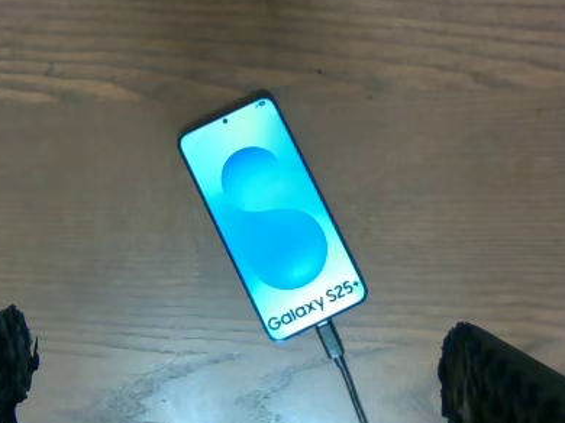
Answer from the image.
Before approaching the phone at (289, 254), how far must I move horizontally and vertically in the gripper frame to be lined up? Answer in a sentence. Go 3.5 cm right and 11.2 cm down.
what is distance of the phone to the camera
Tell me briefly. 32.1 cm, roughly.
